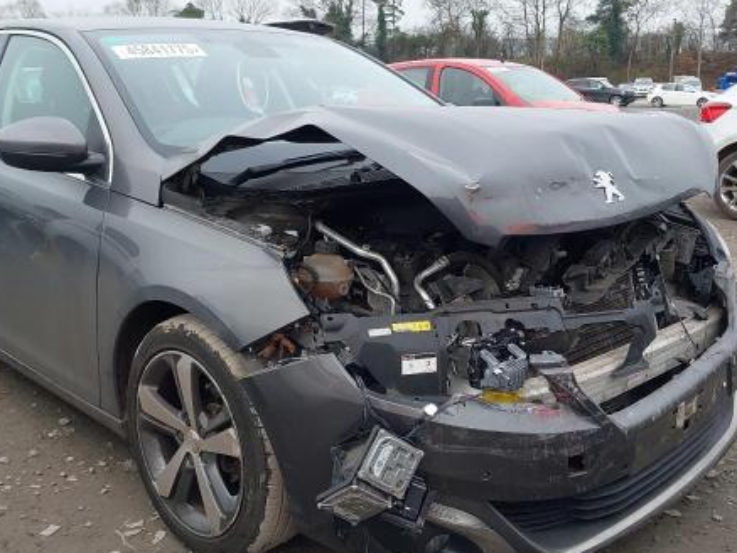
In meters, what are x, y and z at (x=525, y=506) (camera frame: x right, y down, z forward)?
(0.40, 0.59, 2.03)

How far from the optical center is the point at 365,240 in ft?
8.00

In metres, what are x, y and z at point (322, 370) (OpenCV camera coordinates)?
(-0.12, 0.24, 1.99)

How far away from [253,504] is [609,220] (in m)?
1.27

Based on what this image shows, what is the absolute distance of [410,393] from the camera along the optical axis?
2.01 meters

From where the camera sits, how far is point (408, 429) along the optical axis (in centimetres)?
193

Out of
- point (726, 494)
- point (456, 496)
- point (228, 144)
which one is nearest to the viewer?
point (456, 496)

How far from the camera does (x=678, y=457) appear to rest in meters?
2.37

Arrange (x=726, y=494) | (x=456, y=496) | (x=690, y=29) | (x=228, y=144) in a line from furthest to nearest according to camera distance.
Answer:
(x=690, y=29)
(x=726, y=494)
(x=228, y=144)
(x=456, y=496)

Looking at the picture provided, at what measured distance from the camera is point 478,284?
2.36 m

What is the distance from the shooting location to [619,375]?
2.26 metres

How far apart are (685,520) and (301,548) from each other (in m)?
1.28

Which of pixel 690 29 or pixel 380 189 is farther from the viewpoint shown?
pixel 690 29

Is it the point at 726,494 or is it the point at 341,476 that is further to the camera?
the point at 726,494

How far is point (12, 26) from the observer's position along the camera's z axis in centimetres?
337

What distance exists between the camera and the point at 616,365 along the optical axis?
2.32 meters

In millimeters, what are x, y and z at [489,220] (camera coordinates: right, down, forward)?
(309, -144, 2038)

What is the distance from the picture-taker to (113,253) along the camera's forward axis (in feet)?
8.21

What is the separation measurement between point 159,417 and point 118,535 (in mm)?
458

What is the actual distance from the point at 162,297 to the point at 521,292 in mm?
1080

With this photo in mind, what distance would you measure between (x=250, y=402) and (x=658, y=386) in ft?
3.90

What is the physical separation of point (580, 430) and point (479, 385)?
0.27m

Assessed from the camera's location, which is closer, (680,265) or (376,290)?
(376,290)
